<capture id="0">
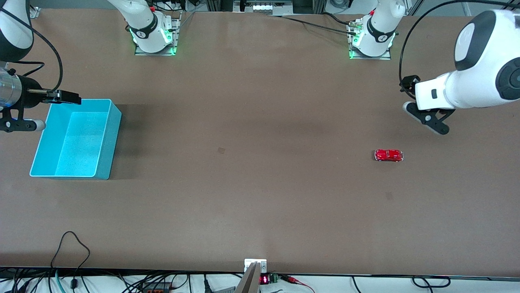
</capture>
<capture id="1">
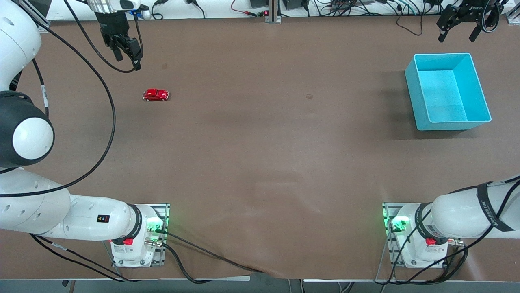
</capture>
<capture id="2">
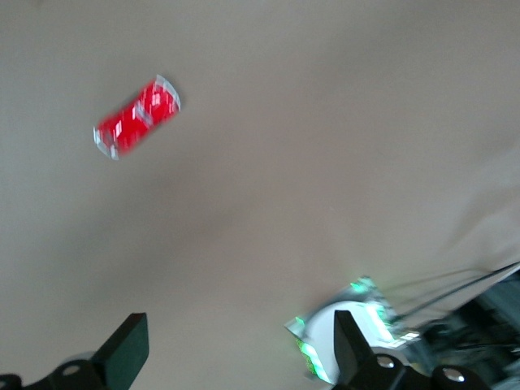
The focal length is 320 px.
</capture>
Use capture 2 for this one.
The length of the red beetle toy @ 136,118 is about 13 centimeters.
